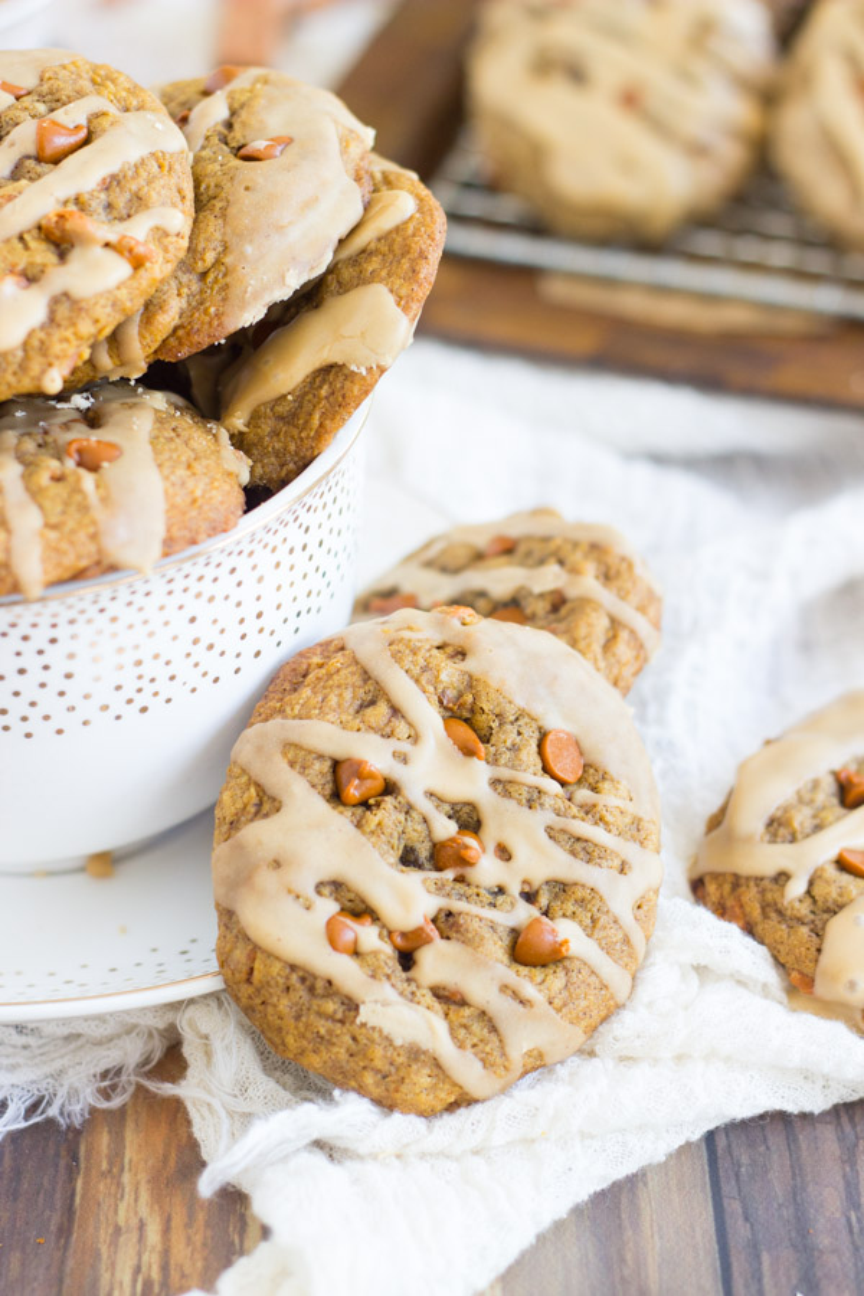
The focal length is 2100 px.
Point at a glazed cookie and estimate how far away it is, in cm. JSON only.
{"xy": [434, 858], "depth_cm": 31.3}
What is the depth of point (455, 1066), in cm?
30.3
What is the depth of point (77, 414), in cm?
30.5
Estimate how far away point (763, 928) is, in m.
0.335
